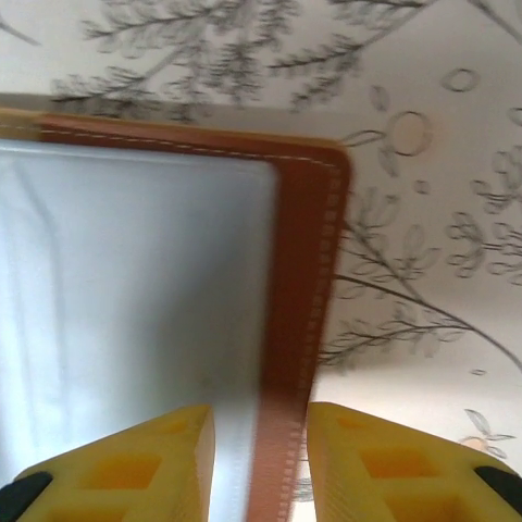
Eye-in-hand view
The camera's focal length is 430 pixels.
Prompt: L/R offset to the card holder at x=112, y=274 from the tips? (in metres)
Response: left by 0.031 m

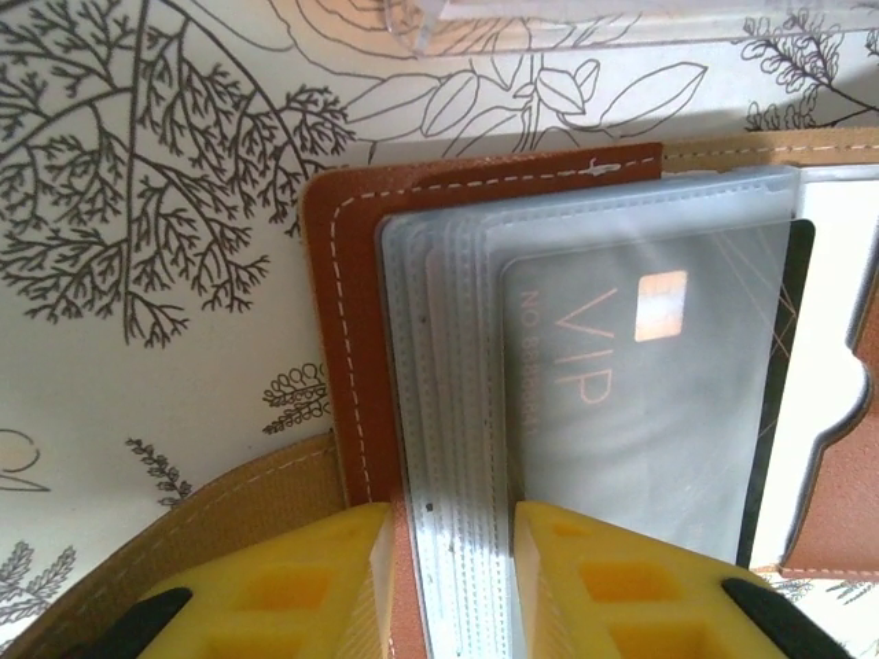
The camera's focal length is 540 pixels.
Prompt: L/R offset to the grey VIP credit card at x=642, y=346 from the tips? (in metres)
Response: right by 0.030 m

